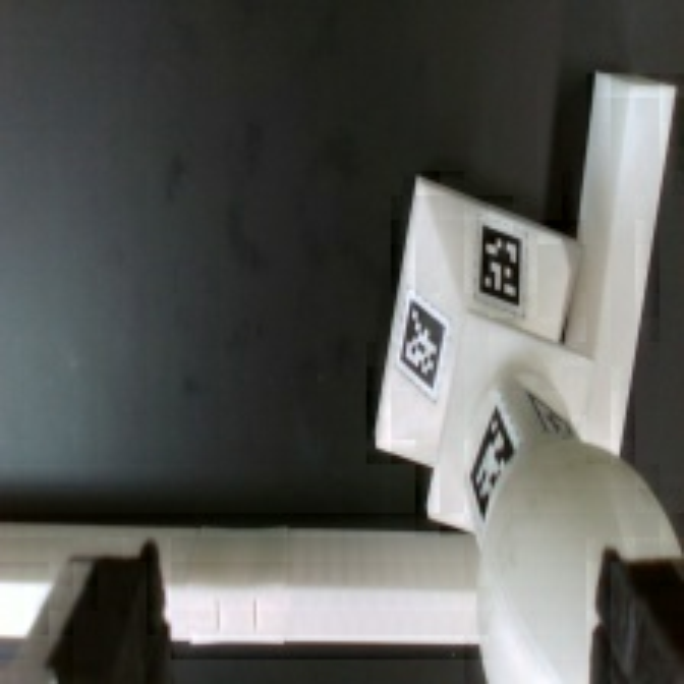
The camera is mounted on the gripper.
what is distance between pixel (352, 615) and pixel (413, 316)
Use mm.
97 mm

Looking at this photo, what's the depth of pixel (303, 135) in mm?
That's 237 mm.

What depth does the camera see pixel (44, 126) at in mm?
Maybe 232 mm.

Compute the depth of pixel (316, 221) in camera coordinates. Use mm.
About 246 mm from the camera.

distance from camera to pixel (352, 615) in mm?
Its depth is about 262 mm.

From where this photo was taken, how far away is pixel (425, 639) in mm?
Roughly 266 mm from the viewpoint.

